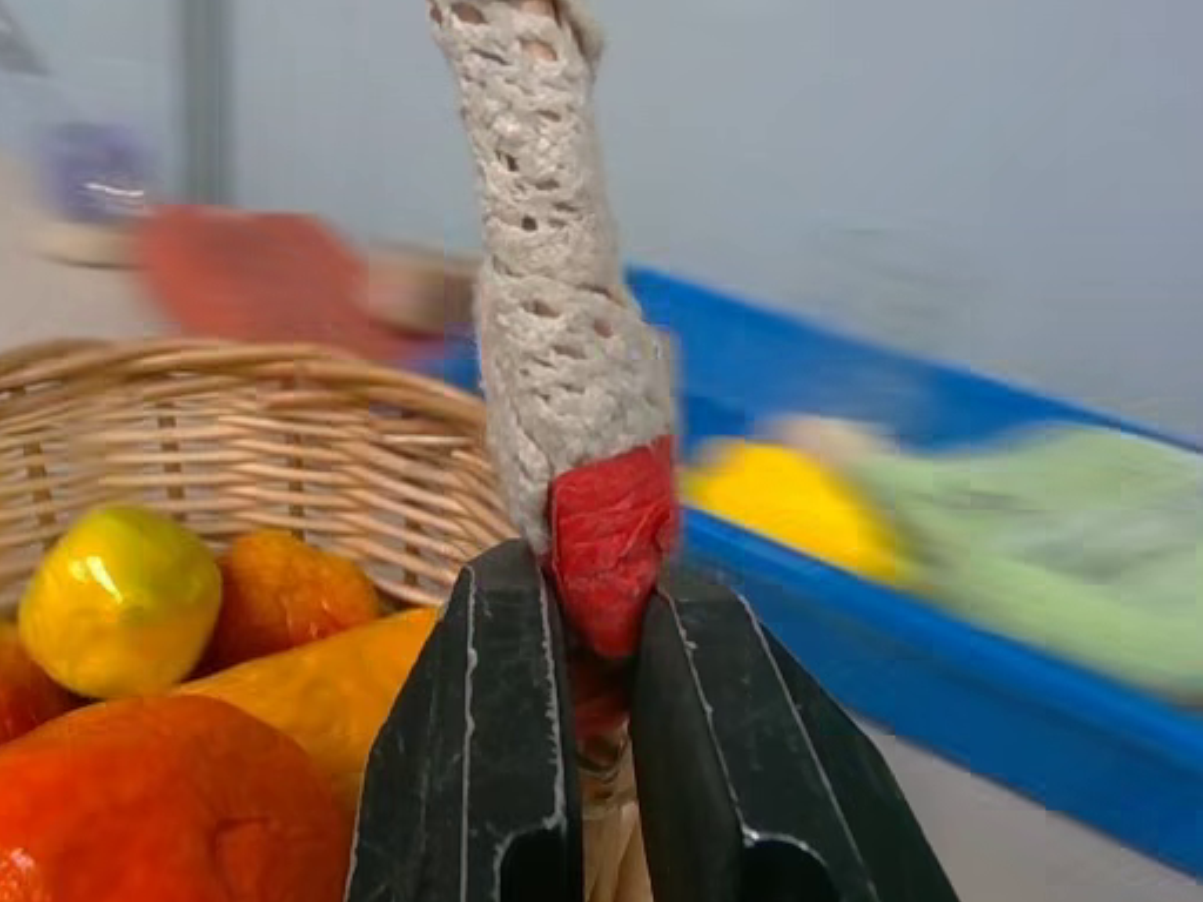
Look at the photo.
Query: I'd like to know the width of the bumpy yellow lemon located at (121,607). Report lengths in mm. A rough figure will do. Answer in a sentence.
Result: The estimated width of the bumpy yellow lemon located at (121,607) is 37mm.
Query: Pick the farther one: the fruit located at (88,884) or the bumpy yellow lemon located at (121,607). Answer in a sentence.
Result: Comparing the fruit located at (88,884) with the bumpy yellow lemon located at (121,607), the object at greater depth is the bumpy yellow lemon.
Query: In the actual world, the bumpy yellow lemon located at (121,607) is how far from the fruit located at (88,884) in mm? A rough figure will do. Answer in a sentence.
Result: The segment joining the bumpy yellow lemon located at (121,607) and the fruit located at (88,884) has a length of 89mm.
